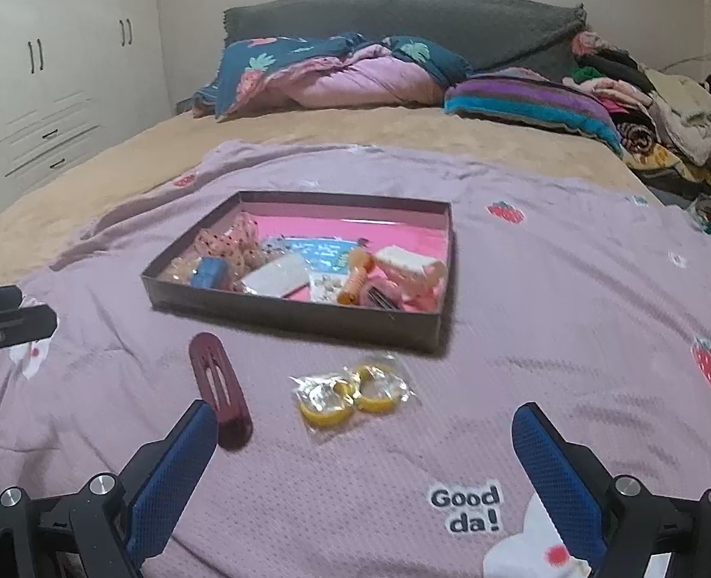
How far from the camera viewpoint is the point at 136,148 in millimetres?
1141

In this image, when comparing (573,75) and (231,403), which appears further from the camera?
(573,75)

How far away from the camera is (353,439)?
0.786ft

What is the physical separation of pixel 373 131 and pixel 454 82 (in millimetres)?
548

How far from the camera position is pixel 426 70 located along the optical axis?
1.201 m

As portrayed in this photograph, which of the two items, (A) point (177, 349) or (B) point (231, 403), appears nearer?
(B) point (231, 403)

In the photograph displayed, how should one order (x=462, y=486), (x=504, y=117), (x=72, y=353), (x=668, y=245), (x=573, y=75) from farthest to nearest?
1. (x=573, y=75)
2. (x=504, y=117)
3. (x=668, y=245)
4. (x=72, y=353)
5. (x=462, y=486)

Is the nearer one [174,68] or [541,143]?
[541,143]

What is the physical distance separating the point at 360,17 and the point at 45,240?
6.490ft

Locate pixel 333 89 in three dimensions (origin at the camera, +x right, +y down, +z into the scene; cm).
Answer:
(-8.5, -74.3, 125.0)

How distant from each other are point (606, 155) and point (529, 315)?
34.85 inches

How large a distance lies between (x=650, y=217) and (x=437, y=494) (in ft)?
2.023

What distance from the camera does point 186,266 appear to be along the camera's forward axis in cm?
37.4

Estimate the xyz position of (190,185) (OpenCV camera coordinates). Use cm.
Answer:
(-30.2, -19.2, 62.1)

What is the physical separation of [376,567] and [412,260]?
0.256 m

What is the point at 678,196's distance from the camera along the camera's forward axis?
116.5 centimetres

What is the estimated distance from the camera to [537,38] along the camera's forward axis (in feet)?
4.934

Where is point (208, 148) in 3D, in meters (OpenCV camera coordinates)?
(-0.418, -0.400, 0.952)

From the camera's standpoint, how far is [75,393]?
10.57 inches

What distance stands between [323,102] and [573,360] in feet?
4.289

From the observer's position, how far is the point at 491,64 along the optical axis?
1.660 m

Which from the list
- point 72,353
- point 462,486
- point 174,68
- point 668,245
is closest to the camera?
point 462,486

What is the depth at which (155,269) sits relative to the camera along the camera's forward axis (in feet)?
1.220
